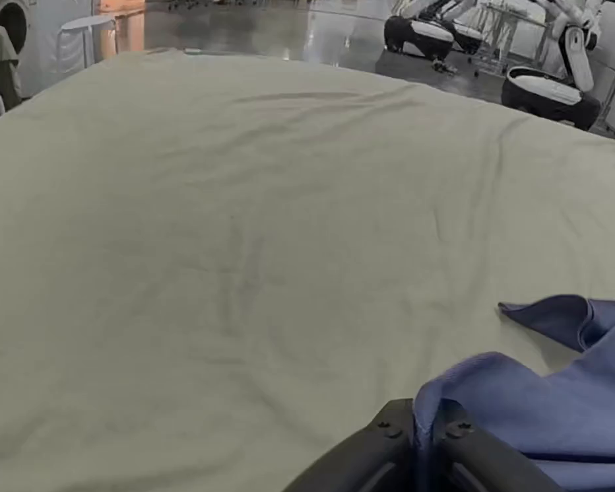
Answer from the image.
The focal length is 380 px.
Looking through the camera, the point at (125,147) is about 49.2 centimeters away.
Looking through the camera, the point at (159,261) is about 32.7 centimeters away.
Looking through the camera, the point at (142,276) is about 31.2 centimeters away.
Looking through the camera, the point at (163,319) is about 27.9 centimeters away.
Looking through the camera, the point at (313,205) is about 40.3 centimeters away.
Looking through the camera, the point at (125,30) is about 407.6 centimeters away.
